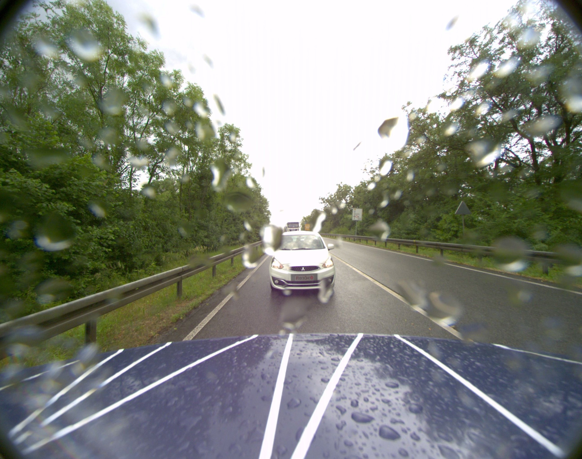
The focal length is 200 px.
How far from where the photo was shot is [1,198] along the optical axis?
3.74 metres

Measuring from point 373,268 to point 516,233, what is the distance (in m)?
6.34

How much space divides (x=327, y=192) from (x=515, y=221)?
41180 millimetres

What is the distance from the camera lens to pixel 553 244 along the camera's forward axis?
7215mm

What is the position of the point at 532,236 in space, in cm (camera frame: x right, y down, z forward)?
(947, 19, 806)

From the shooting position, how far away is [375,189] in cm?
2512

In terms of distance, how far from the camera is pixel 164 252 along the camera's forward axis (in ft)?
30.5

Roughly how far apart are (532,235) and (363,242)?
14.8 meters

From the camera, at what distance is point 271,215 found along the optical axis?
5500cm

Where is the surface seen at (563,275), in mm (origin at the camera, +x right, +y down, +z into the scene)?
(8430, 1360, 6347)

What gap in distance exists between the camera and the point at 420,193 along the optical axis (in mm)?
19956

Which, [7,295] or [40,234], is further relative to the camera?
[40,234]

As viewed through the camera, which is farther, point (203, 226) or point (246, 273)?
point (203, 226)

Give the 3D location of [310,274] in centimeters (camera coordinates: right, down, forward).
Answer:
(43, 100, 483)

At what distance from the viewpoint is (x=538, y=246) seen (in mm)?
7746

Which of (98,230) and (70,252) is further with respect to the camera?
(98,230)

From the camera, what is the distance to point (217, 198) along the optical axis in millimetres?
17506

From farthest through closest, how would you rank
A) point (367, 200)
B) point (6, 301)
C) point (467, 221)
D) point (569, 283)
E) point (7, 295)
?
point (367, 200), point (467, 221), point (569, 283), point (7, 295), point (6, 301)

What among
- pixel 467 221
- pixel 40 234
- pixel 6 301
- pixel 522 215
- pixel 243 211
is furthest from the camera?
pixel 243 211

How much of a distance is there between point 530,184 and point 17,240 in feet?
64.4

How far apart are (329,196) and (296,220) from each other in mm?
12202

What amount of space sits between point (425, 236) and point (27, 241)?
1893cm

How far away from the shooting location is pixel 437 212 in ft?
52.6
